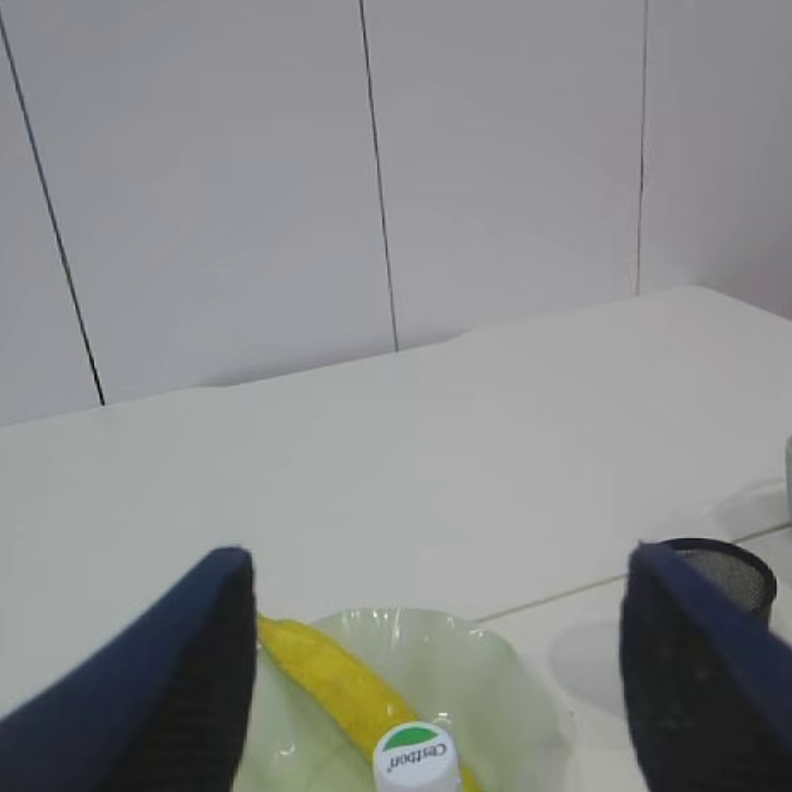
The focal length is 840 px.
**gripper-frame offset to the bottle cap (centimeters)? Roughly is fine.**
left by 1 centimeter / down by 17 centimeters / forward by 14 centimeters

